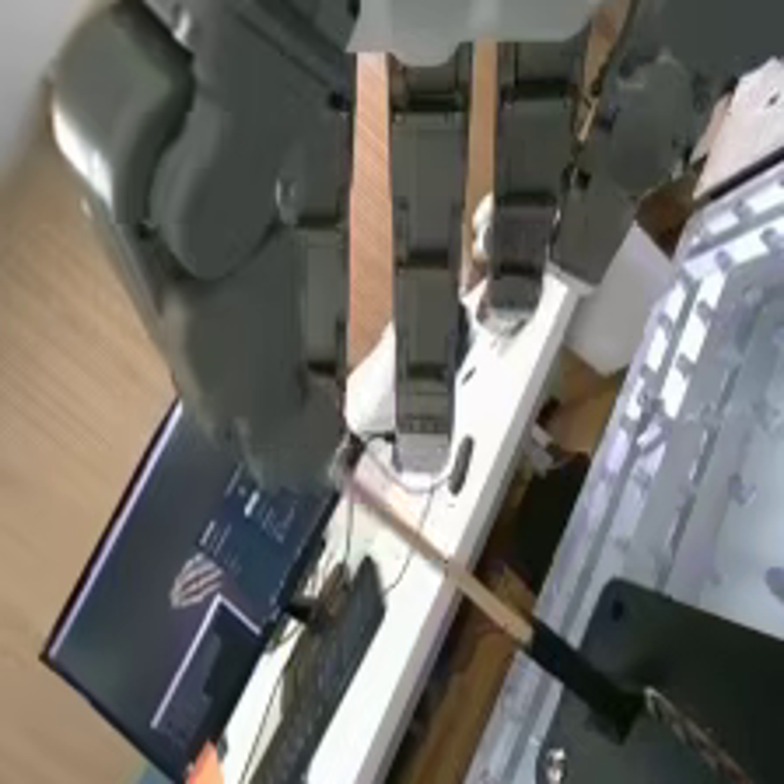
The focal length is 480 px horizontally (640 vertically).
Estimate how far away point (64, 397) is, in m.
2.39
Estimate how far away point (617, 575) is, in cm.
21.7
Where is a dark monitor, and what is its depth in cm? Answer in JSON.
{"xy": [194, 572], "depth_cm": 84.8}
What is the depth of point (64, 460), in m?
2.37
